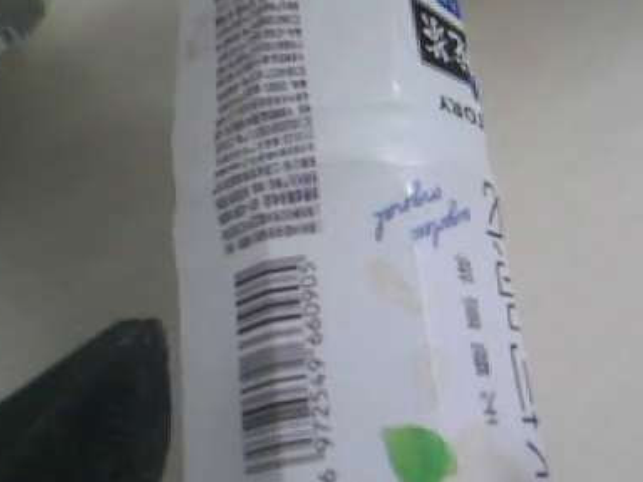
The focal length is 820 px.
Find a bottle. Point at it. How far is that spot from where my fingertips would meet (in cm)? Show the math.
Where the fingertips would meet: at (438, 383), depth ≈ 12.0 cm
Bottle: at (365, 452), depth ≈ 11.7 cm
Forward = object depth - fingertip depth = 11.7 - 12.0 = -0.3 cm
Right of the fingertips ≈ -1.0 cm
Down from the fingertips ≈ 0.9 cm
Straight-line distance = √(forward² + right² + down²) = √((-0.3)² + (-1.0)² + 0.9²) = 1.4 cm
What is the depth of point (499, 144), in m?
0.209
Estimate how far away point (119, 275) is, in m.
0.190
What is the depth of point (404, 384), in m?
0.123
